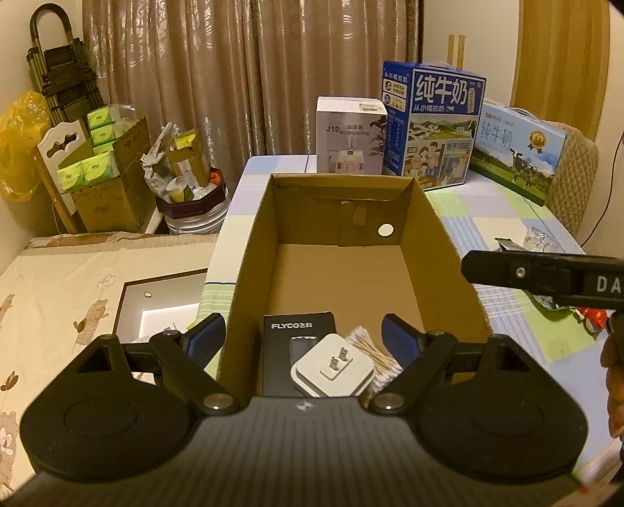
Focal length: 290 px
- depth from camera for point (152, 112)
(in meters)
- 1.397 meters
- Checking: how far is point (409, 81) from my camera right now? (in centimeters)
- 44.0 centimeters
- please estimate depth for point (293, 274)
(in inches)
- 17.1 inches
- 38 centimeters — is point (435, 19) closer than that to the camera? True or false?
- false
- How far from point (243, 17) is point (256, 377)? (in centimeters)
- 150.4 centimeters
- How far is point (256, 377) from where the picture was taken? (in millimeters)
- 290 millimeters
